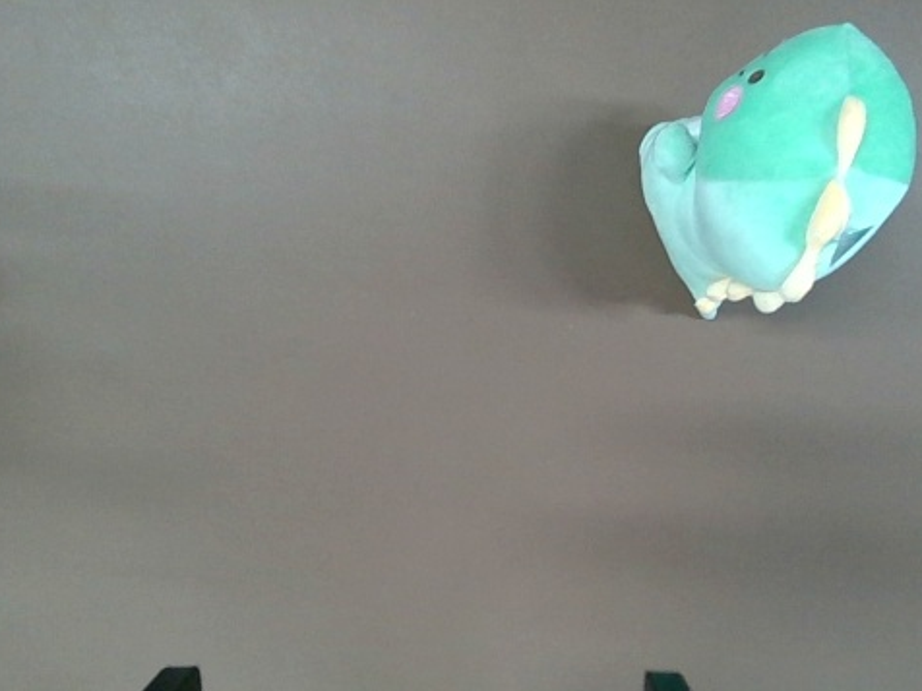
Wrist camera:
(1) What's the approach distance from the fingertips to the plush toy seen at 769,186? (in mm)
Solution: 215 mm.
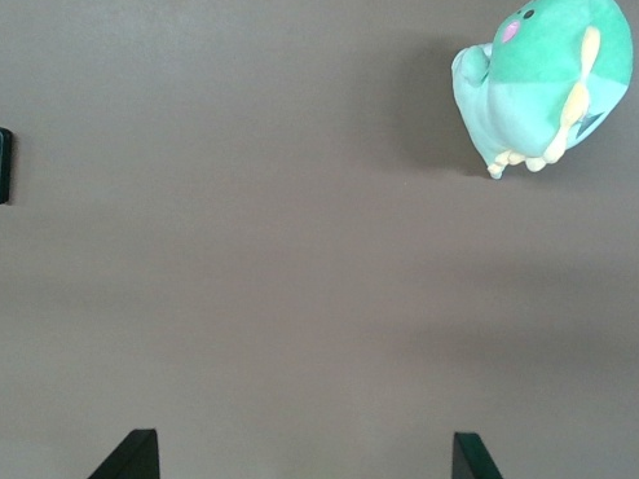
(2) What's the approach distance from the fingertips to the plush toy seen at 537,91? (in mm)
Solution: 225 mm.
